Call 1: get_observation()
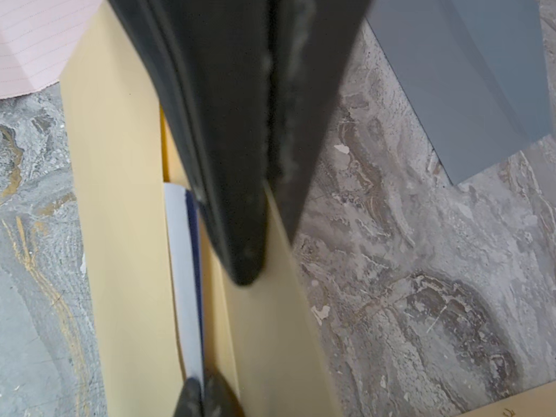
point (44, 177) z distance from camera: 20.2 centimetres
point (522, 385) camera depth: 32.8 centimetres
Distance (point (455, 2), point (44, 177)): 41.8 centimetres
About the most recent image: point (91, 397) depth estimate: 19.3 centimetres
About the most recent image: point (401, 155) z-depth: 32.6 centimetres
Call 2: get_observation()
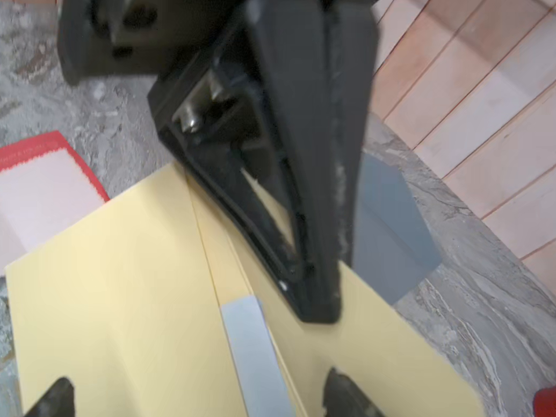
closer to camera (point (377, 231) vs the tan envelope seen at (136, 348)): the tan envelope seen at (136, 348)
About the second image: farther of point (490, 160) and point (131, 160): point (490, 160)
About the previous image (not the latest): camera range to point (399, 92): 34.2 centimetres
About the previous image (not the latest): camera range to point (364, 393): 26.7 centimetres
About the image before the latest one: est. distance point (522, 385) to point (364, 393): 14.1 centimetres
